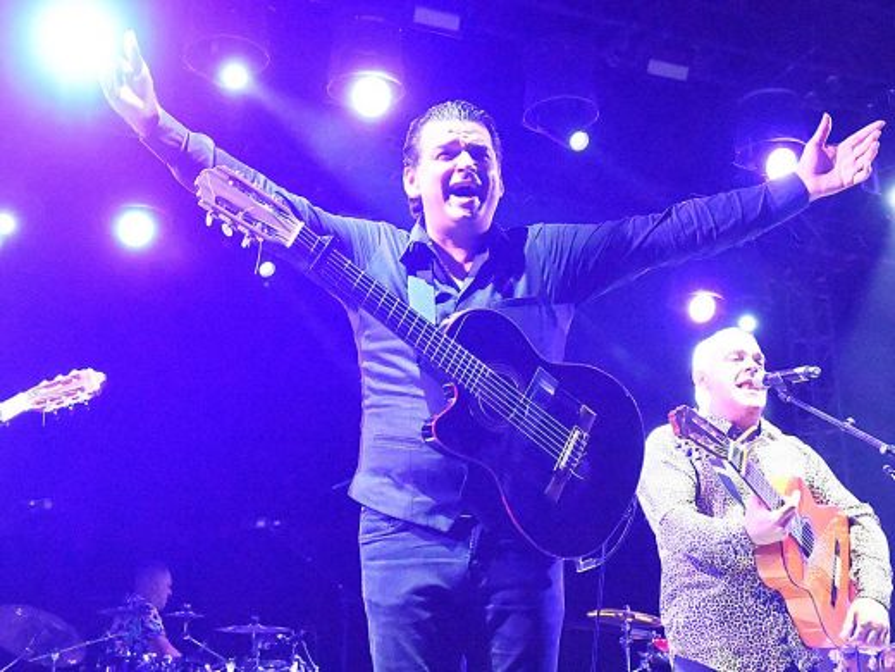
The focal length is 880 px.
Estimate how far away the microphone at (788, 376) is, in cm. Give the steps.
Edge pixels: (762, 381), (821, 371)
True span across the view ≈ 28.4 cm
Span in the image = √((821 - 762)² + (381 - 371)²) = 60 px
Depth = focal length × true span / span in the image = 880 × 28.4 / 60 = 416.5 cm
